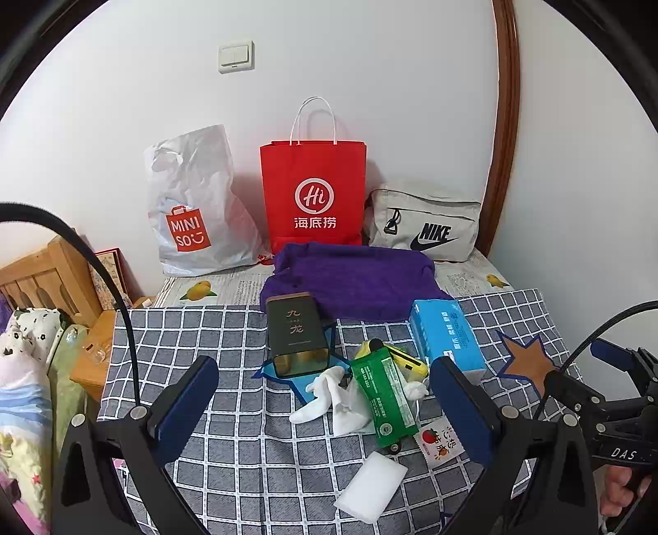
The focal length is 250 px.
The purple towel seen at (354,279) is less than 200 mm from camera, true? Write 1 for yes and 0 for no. 0
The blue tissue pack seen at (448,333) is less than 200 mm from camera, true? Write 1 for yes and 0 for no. 0
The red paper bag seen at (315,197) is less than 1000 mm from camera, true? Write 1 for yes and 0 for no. 1
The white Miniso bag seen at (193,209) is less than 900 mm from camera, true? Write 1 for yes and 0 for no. 1
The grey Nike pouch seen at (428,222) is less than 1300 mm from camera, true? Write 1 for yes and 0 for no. 1
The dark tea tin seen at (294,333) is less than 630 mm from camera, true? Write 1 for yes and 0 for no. 1
